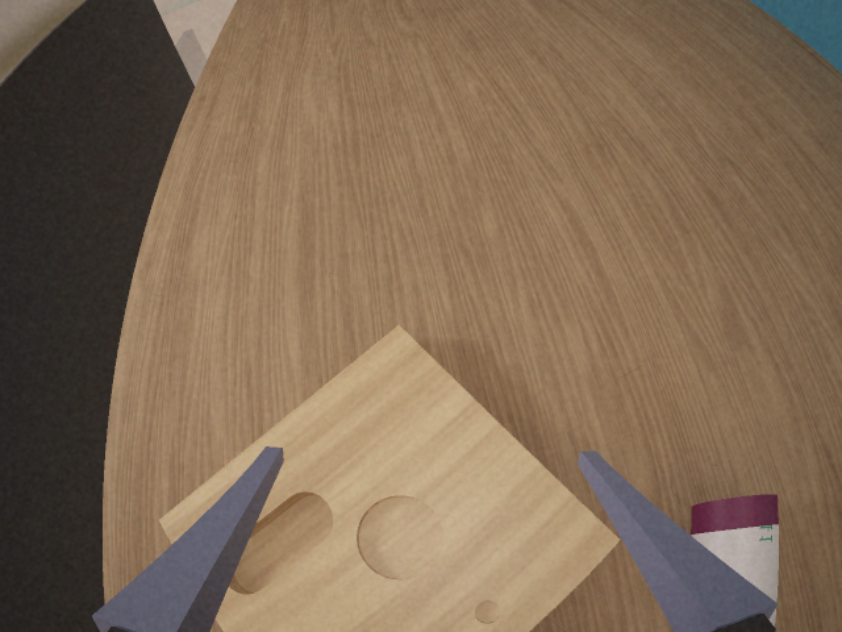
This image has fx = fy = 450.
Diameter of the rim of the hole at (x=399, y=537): 4 centimetres
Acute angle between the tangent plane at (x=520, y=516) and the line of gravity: 90 degrees
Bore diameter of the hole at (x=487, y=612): 1 centimetre
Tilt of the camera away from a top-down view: 31 degrees
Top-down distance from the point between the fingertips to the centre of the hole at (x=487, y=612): 6 centimetres
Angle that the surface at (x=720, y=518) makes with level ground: 50 degrees
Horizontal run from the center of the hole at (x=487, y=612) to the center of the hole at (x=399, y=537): 6 centimetres
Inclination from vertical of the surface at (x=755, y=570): 86 degrees
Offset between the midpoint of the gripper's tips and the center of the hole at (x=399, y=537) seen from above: 3 centimetres
